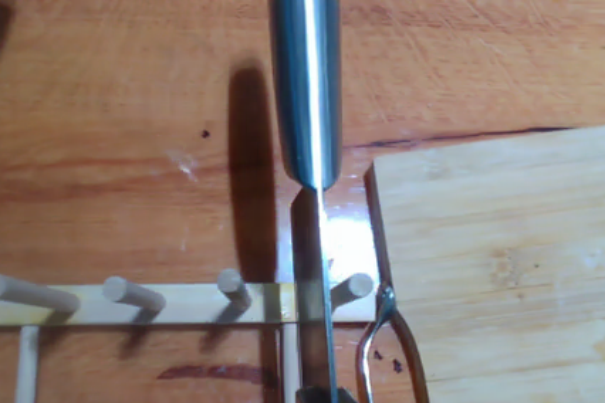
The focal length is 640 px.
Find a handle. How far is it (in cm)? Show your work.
Pixel: (321, 108)
Edges: (276, 95), (340, 93)
Apparent size = sqrt((340 - 276)**2 + (95 - 93)**2) = 64 px
True size ~ 1.9 cm
Depth = focal length * true size / apparent size = 640 * 1.9 / 64 = 19.0 cm
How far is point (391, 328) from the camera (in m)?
0.321
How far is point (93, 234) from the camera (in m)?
0.342
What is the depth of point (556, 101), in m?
0.334
